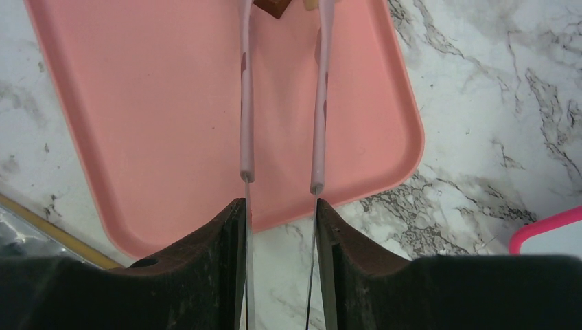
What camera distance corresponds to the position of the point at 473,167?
220 mm

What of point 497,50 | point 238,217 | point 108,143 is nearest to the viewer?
point 238,217

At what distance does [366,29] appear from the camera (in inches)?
8.17

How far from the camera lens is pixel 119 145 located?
19.9 cm

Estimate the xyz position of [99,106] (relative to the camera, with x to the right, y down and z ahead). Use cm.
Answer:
(-12.9, -4.0, 19.8)

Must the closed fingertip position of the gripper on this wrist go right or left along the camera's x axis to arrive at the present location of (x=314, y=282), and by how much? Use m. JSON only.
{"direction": "right", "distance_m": 0.021}

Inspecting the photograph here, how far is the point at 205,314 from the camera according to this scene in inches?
2.94

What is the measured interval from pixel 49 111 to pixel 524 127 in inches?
13.34

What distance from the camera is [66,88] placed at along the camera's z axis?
0.628 ft

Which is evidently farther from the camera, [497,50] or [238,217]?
[497,50]

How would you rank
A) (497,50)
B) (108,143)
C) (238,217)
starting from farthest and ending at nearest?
(497,50)
(108,143)
(238,217)

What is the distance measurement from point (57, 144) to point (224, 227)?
169 mm

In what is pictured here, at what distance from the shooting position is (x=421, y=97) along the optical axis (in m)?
0.215

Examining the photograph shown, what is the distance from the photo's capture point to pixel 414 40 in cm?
21.4

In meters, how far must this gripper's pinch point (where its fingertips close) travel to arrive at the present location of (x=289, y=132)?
0.072

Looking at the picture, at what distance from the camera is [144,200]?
0.201 m

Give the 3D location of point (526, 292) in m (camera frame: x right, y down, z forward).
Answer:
(0.025, 0.013, 0.031)

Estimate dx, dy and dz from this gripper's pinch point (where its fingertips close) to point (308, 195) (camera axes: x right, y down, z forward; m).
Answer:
(0.016, 0.001, 0.059)

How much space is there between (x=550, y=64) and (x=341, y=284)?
26.2cm

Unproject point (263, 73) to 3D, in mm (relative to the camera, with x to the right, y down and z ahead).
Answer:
(-20, -63, 204)

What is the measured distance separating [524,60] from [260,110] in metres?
0.200

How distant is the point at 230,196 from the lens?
8.08 inches

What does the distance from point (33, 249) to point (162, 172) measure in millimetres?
98

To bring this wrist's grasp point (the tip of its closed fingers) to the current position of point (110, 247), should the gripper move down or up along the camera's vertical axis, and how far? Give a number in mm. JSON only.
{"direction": "down", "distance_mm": 36}

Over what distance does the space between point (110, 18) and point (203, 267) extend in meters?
0.200

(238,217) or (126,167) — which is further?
(126,167)

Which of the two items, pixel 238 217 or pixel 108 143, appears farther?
pixel 108 143
